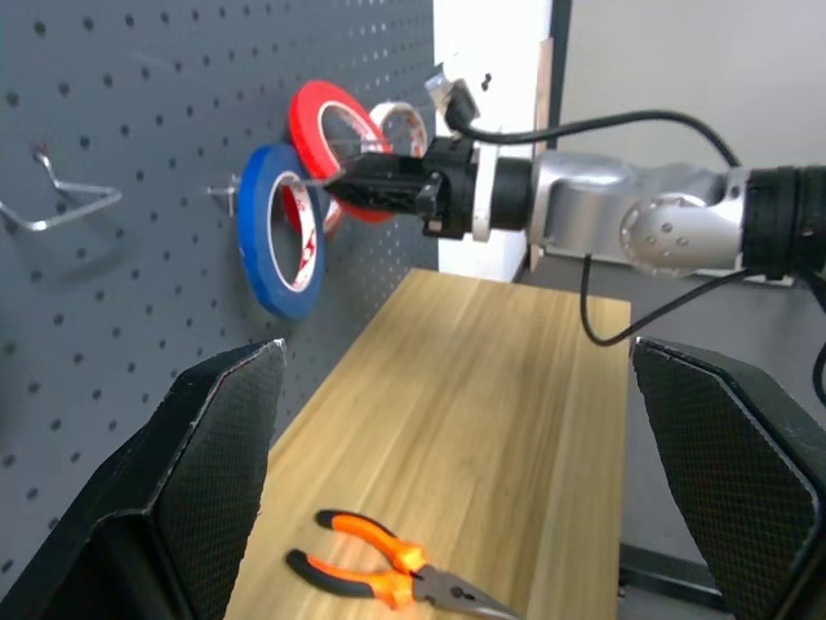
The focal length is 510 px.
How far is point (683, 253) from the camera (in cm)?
30.0
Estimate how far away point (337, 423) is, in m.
0.459
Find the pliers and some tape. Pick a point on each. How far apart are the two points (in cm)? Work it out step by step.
Pliers: pixel (414, 580), depth ≈ 32.8 cm
Tape: pixel (274, 167), depth ≈ 33.3 cm
Difference across the image ≈ 28.5 cm
Depth difference = 33.3 - 32.8 = 0.5 cm
Total distance = sqrt(difference across the image^2 + depth difference^2) = sqrt(28.5^2 + 0.5^2) = 28.5 cm
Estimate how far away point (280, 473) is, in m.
0.414
